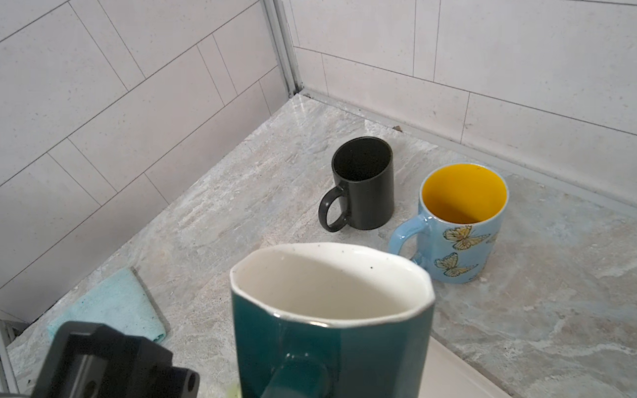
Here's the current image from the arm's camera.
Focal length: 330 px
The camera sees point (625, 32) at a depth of 386 millimetres.
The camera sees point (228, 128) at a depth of 748 millimetres.
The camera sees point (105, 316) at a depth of 478 millimetres.
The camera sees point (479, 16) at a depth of 472 millimetres.
